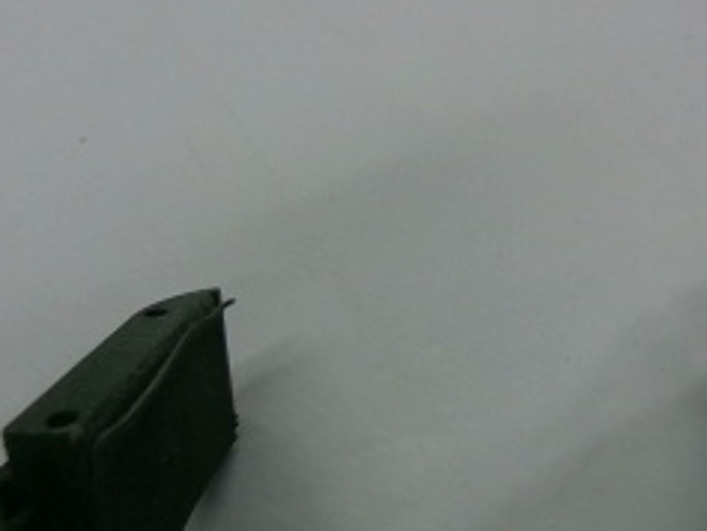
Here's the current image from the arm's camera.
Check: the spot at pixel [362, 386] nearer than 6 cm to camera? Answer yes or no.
No

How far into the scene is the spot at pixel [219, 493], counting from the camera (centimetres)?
10 cm, roughly.

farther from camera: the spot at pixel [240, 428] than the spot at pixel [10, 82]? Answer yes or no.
No

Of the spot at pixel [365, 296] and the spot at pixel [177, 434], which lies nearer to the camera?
the spot at pixel [177, 434]

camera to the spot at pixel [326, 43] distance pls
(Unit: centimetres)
It's roughly 14 cm from the lens.

